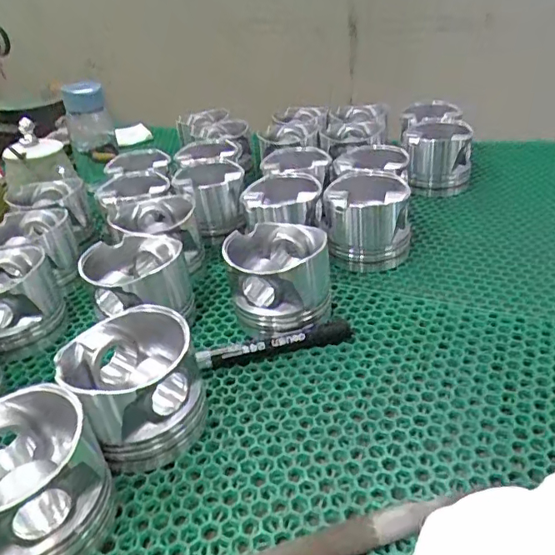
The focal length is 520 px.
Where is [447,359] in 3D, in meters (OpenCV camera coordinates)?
(0.133, 0.064, 0.406)

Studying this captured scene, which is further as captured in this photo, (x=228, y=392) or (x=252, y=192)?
(x=252, y=192)

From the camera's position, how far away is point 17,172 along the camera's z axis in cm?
70.6

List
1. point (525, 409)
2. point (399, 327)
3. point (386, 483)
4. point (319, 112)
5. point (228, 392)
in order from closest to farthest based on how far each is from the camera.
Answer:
1. point (386, 483)
2. point (525, 409)
3. point (228, 392)
4. point (399, 327)
5. point (319, 112)

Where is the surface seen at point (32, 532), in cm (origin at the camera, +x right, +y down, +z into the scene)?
(-12.7, 13.2, 26.9)

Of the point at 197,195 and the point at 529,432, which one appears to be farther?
the point at 197,195

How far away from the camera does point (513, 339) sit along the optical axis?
1.364 ft

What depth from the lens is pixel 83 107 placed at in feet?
2.394

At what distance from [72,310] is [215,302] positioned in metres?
0.146

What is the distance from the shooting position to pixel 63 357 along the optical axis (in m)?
0.351

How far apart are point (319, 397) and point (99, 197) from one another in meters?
0.352

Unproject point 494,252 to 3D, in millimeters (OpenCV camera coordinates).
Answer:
(223, -26, 534)

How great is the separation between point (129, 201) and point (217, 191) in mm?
97

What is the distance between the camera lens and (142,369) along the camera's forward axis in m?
0.338

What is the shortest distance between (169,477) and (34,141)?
21.81 inches

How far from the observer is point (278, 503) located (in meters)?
0.315

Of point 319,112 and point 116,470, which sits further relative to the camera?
point 319,112

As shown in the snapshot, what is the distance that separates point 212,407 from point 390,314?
0.176m

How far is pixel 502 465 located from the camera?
323 mm

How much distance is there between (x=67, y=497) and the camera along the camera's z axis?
27.4cm

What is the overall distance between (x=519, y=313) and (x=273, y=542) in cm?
28.5

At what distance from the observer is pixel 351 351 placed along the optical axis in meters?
0.424

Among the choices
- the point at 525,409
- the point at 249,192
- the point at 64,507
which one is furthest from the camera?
the point at 249,192
